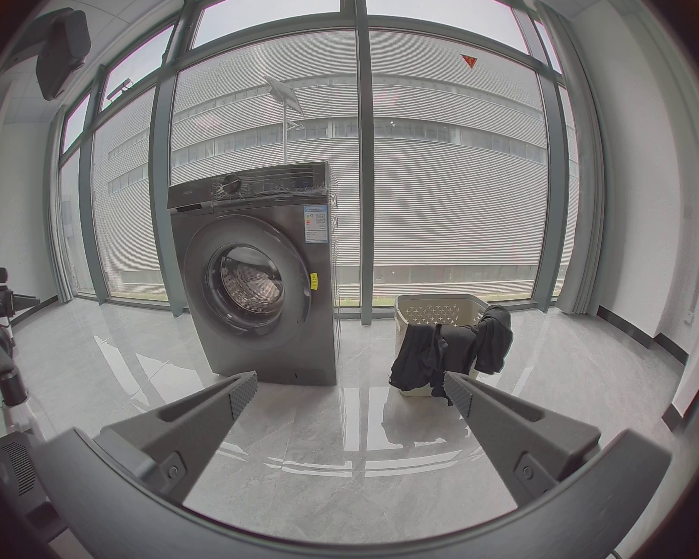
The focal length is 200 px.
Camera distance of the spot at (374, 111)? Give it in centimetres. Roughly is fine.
It's roughly 96 centimetres from the lens.
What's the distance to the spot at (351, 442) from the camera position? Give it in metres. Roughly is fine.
That's 0.55 metres.
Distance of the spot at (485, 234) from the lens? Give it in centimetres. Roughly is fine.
The depth is 122 centimetres.
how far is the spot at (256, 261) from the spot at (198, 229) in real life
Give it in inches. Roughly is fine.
It's about 9 inches.
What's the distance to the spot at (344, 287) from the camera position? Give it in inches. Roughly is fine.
The spot at (344, 287) sits about 52 inches away.
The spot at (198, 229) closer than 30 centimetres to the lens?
no
